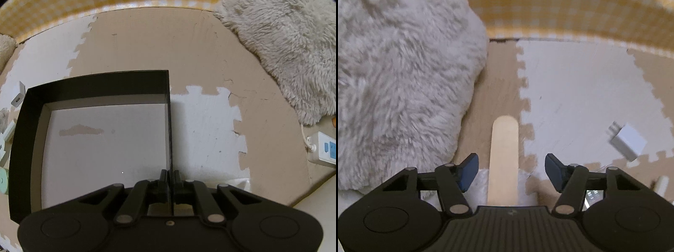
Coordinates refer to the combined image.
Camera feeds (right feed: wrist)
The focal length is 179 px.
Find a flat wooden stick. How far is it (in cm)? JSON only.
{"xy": [504, 151], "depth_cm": 21.4}
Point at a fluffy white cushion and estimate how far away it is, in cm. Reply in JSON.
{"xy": [388, 60], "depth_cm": 11.7}
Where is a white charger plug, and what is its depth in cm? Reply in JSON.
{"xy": [628, 142], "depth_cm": 20.7}
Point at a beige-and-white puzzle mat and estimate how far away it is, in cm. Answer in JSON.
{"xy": [572, 84], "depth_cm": 29.8}
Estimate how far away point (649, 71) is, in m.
0.329
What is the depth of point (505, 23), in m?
0.354
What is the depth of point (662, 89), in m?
0.297
